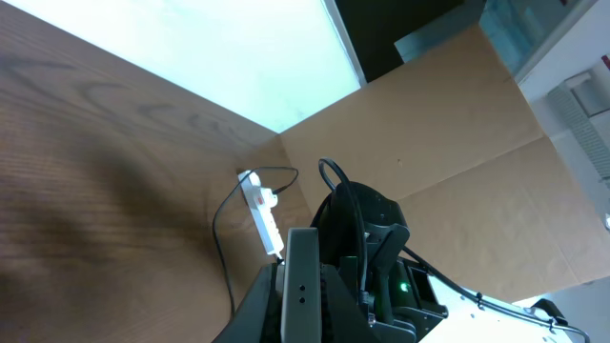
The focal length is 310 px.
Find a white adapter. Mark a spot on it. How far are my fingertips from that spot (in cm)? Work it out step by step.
Where the fingertips would meet: pixel (304, 281), depth: about 9.5 cm
White adapter: pixel (259, 195), depth: about 72.9 cm
Ahead = object depth - fingertip depth = 72.9 - 9.5 = 63.4 cm
Right of the fingertips: about -11.1 cm
Down from the fingertips: about 2.1 cm
Distance = sqrt(ahead^2 + right^2 + down^2) = sqrt(63.4^2 + (-11.1)^2 + 2.1^2) = 64.4 cm
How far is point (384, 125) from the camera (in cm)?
107.6
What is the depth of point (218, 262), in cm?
55.2
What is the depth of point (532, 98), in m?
2.80
